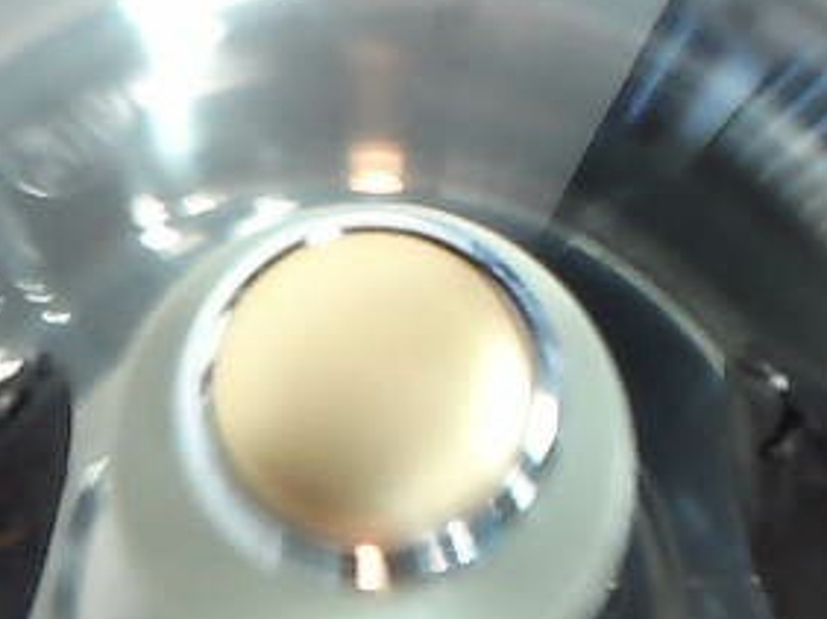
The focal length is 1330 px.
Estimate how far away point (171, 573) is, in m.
0.173
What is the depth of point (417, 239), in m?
0.168
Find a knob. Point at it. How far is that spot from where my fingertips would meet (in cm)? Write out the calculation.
Where the fingertips would meet: at (396, 394), depth ≈ 13.3 cm
Knob: at (368, 488), depth ≈ 15.5 cm
Forward = object depth - fingertip depth = 15.5 - 13.3 = 2.2 cm
Right of the fingertips ≈ -0.3 cm
Down from the fingertips ≈ 1.5 cm
Distance = √(forward² + right² + down²) = √(2.2² + (-0.3)² + 1.5²) = 2.7 cm
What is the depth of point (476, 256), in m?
0.168
